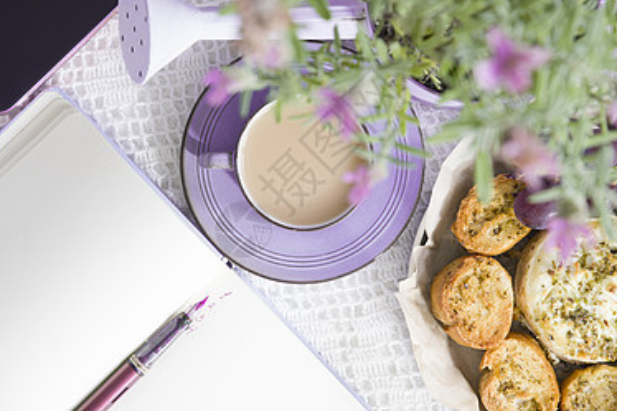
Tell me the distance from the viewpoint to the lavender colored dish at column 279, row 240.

The lavender colored dish at column 279, row 240 sits about 66.3 cm away.

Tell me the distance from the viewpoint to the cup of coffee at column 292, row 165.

The cup of coffee at column 292, row 165 sits about 66.1 cm away.

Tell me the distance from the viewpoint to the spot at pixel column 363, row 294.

The spot at pixel column 363, row 294 sits about 68.5 cm away.

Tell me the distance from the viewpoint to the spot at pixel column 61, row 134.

The spot at pixel column 61, row 134 sits about 67.8 cm away.

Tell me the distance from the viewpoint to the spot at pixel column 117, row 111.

The spot at pixel column 117, row 111 sits about 68.8 cm away.

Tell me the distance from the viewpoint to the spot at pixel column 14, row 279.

The spot at pixel column 14, row 279 sits about 67.3 cm away.

